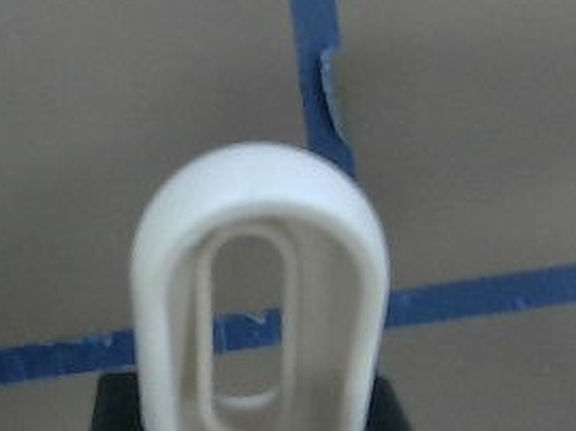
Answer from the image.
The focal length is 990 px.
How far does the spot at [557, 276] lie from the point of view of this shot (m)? about 0.24 m
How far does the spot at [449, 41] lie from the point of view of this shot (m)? about 0.22 m
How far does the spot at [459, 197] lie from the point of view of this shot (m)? about 0.23 m
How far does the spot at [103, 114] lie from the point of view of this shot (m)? about 0.22 m
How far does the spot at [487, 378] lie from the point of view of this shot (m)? about 0.24 m
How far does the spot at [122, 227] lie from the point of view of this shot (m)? about 0.22 m
